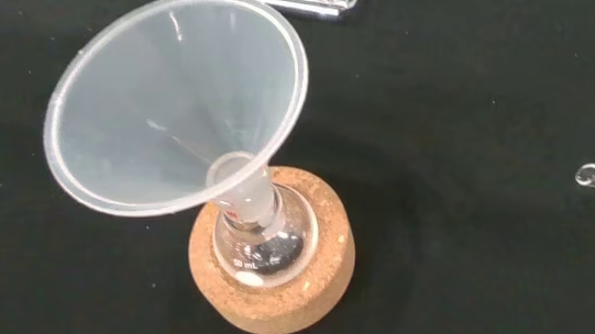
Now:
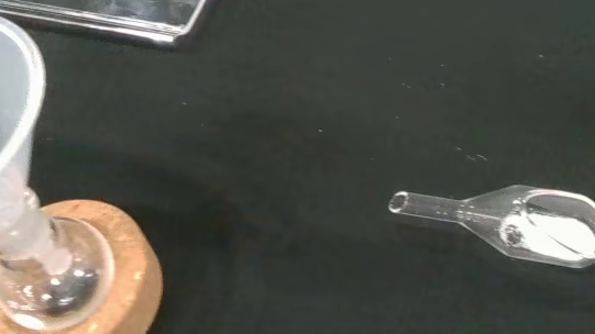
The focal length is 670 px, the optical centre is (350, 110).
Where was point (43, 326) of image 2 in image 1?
[260, 283]
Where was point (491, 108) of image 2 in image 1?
out of view
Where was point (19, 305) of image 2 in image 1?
[243, 264]
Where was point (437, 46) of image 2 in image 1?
out of view
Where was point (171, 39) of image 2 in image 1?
[336, 12]
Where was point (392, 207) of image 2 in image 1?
[580, 179]
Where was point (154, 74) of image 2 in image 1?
[325, 47]
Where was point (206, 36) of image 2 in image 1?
[368, 9]
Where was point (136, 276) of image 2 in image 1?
[341, 239]
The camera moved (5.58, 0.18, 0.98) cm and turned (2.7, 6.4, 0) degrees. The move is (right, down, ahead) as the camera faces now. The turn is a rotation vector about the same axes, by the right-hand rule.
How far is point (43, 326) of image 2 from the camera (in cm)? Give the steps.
Same point in image 1: (260, 283)
Lens distortion: small
Corrected for the turn = (260, 283) rotated by (-2.7, -6.4, 0) degrees = (181, 321)
Parallax in x = 181 - 43 = 138 px
Pixels from centre = 181 - 350 = -169 px
Depth = (focal length · move right - pixels from centre · move ahead) / parallax = (670 · 5.58 - (-169) · 0.98) / 138 = (3738.6 - (-165.62)) / 138 = 3904.22 / 138 = 28.3 cm
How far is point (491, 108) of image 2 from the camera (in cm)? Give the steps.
Same point in image 1: out of view, so can't triangulate
Depth ≈ 38.9 cm
